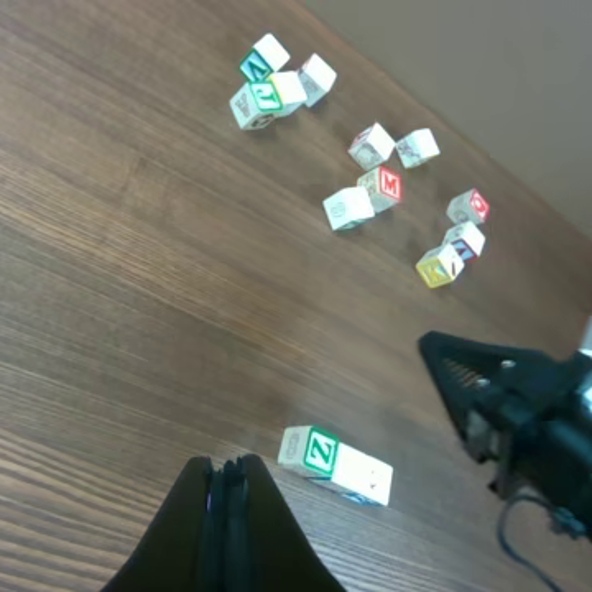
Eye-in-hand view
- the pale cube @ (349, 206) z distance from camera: 18.7 inches
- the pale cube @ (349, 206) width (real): 1.5 inches
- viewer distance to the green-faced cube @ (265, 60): 18.5 inches
